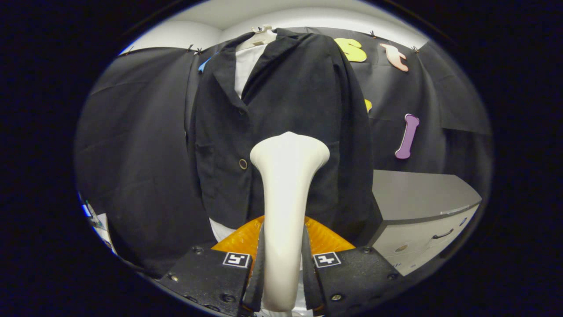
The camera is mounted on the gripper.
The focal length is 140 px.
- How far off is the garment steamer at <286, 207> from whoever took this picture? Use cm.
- Approximately 12 cm.
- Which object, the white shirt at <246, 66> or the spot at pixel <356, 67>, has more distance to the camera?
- the spot at pixel <356, 67>
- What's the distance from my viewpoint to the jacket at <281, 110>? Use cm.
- Around 24 cm.
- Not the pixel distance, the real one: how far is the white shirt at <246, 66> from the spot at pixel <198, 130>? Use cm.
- About 22 cm apart.
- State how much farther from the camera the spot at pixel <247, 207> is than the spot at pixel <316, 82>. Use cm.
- 5 cm farther.
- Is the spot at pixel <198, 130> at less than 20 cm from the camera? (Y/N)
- N.
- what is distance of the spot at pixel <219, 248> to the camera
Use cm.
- About 7 cm.
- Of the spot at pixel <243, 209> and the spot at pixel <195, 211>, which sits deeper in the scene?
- The spot at pixel <195, 211> is the farther one.
